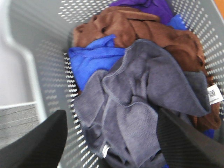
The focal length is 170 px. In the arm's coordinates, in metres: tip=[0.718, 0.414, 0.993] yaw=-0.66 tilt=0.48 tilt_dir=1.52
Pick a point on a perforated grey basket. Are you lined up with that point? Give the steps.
Perforated grey basket: at (45, 53)
Going straight down, the gripper lands at: (139, 98)
Gap right in the picture: about -0.163 m
Gap up in the picture: about 0.077 m
Picture right, in the arm's axes = (cos(yaw), sin(yaw)) = (cos(-0.66), sin(-0.66)) = (0.790, -0.613)
Picture up, in the arm's axes = (-sin(yaw), cos(yaw)) = (0.613, 0.790)
Move = gap right * picture right + gap up * picture up = -0.163 * (0.790, -0.613) + 0.077 * (0.613, 0.790) = (-0.082, 0.161) m
Goal = tip + move = (0.718, 0.414) + (-0.082, 0.161) = (0.636, 0.575) m
Length of the move = sqrt((-0.082)^2 + 0.161^2) = 0.181 m
Lined up (within 0.02 m)? 0.181 >= 0.02, so no
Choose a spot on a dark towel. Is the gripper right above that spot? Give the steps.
Dark towel: at (140, 104)
Going straight down, the gripper lands at: (139, 98)
Gap right in the picture: about 0.004 m
Gap up in the picture: about -0.010 m
Picture right, in the arm's axes = (cos(yaw), sin(yaw)) = (cos(-0.66), sin(-0.66)) = (0.790, -0.613)
Picture up, in the arm's axes = (-sin(yaw), cos(yaw)) = (0.613, 0.790)
Move = gap right * picture right + gap up * picture up = 0.004 * (0.790, -0.613) + (-0.010) * (0.613, 0.790) = (-0.003, -0.010) m
Goal = tip + move = (0.718, 0.414) + (-0.003, -0.010) = (0.715, 0.404) m
Length of the move = sqrt((-0.003)^2 + (-0.010)^2) = 0.010 m
Lined up (within 0.02 m)? 0.010 < 0.02, so yes
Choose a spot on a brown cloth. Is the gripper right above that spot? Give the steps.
Brown cloth: at (140, 28)
Going straight down, the gripper lands at: (139, 98)
Gap right in the picture: about -0.002 m
Gap up in the picture: about 0.129 m
Picture right, in the arm's axes = (cos(yaw), sin(yaw)) = (cos(-0.66), sin(-0.66)) = (0.790, -0.613)
Picture up, in the arm's axes = (-sin(yaw), cos(yaw)) = (0.613, 0.790)
Move = gap right * picture right + gap up * picture up = -0.002 * (0.790, -0.613) + 0.129 * (0.613, 0.790) = (0.077, 0.103) m
Goal = tip + move = (0.718, 0.414) + (0.077, 0.103) = (0.795, 0.517) m
Length of the move = sqrt(0.077^2 + 0.103^2) = 0.129 m
Lined up (within 0.02 m)? 0.129 >= 0.02, so no
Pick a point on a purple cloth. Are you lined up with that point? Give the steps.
Purple cloth: at (147, 6)
Going straight down, the gripper lands at: (139, 98)
Gap right in the picture: about 0.006 m
Gap up in the picture: about 0.185 m
Picture right, in the arm's axes = (cos(yaw), sin(yaw)) = (cos(-0.66), sin(-0.66)) = (0.790, -0.613)
Picture up, in the arm's axes = (-sin(yaw), cos(yaw)) = (0.613, 0.790)
Move = gap right * picture right + gap up * picture up = 0.006 * (0.790, -0.613) + 0.185 * (0.613, 0.790) = (0.118, 0.142) m
Goal = tip + move = (0.718, 0.414) + (0.118, 0.142) = (0.836, 0.556) m
Length of the move = sqrt(0.118^2 + 0.142^2) = 0.185 m
Lined up (within 0.02 m)? 0.185 >= 0.02, so no
